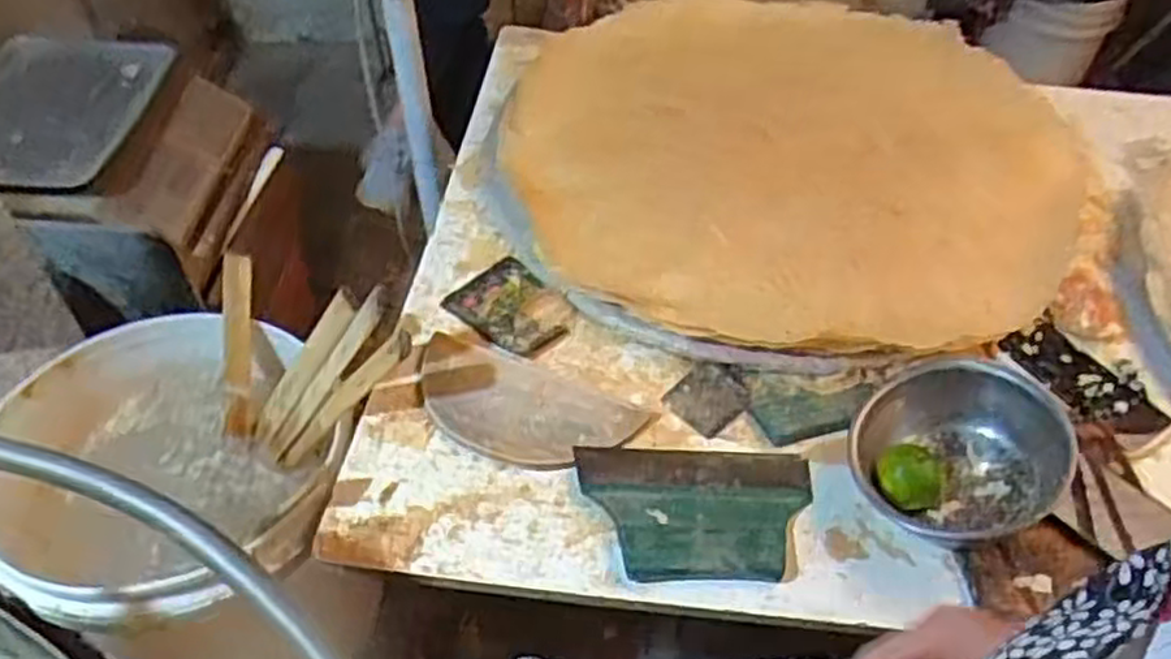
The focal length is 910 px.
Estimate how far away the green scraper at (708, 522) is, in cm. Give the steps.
Endpoints: (580, 491), (812, 491)
True size ~ 18.4 cm
Size in pixels = 812 - 580 = 232 px
Depth = focal length * true size / size in pixels = 910 * 18.4 / 232 = 72.2 cm
